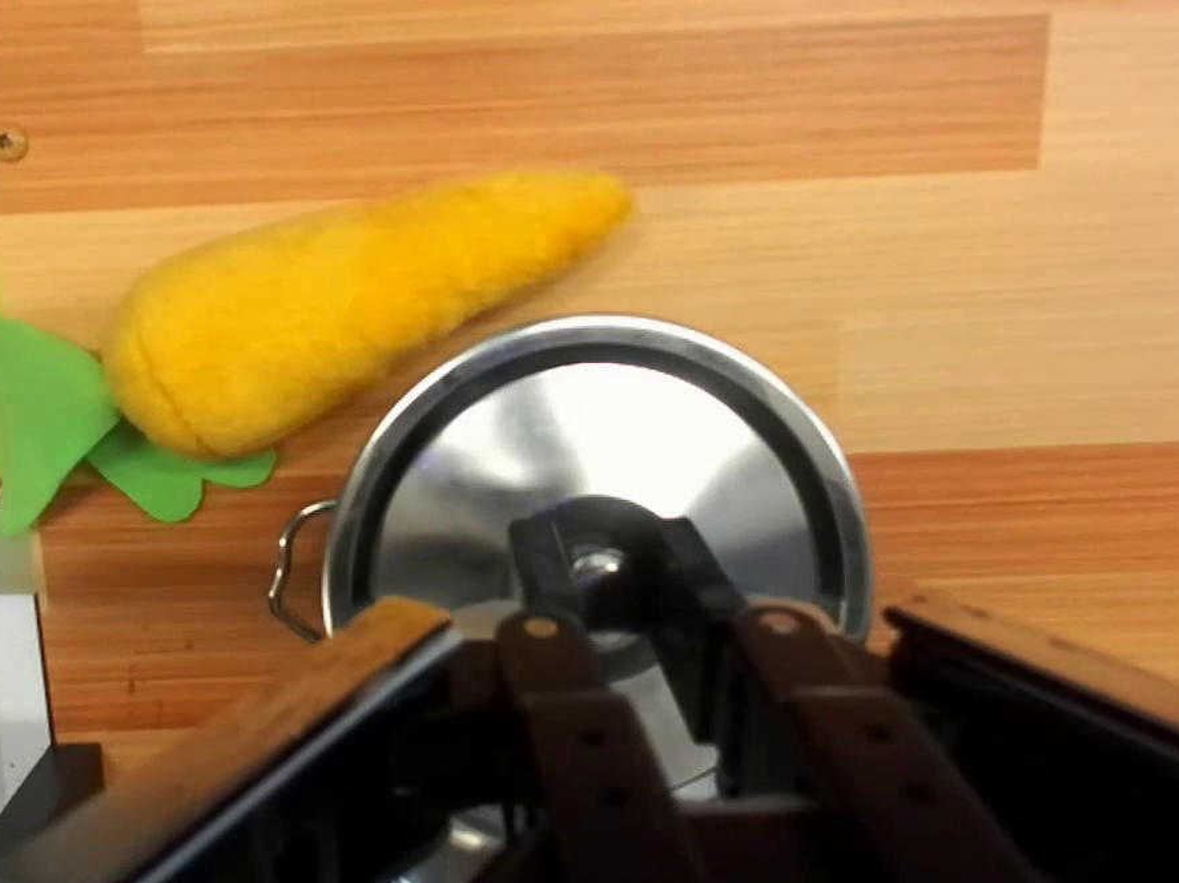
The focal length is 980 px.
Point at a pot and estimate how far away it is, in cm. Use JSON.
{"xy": [618, 407], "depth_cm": 17.8}
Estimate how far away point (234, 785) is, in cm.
9.4
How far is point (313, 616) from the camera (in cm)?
23.0
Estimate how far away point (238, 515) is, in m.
0.225
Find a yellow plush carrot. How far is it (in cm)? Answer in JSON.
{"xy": [274, 317], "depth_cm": 18.3}
